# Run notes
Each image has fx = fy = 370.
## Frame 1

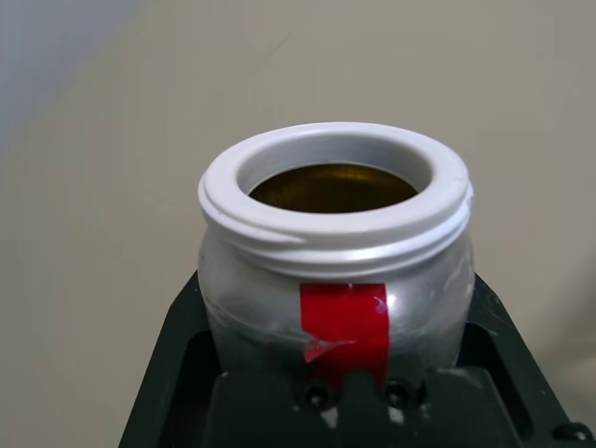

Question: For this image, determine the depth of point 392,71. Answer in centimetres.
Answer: 29.4 cm

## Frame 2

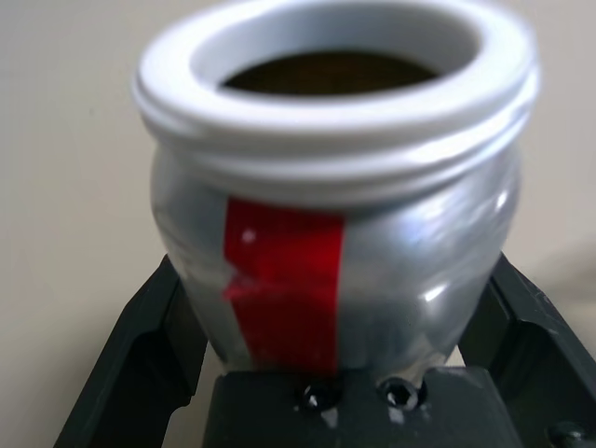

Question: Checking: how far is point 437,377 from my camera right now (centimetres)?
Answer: 6.2 cm

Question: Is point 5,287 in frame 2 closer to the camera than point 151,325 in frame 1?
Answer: yep

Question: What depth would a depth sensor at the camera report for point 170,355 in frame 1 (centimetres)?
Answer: 7.5 cm

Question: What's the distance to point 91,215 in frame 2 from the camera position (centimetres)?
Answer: 17.6 cm

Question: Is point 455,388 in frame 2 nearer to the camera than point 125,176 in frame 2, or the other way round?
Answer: point 455,388 in frame 2

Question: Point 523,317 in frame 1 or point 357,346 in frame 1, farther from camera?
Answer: point 523,317 in frame 1

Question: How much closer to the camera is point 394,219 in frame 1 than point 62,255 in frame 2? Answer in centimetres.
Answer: 9.5 cm

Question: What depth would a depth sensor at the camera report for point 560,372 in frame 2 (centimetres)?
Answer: 6.5 cm

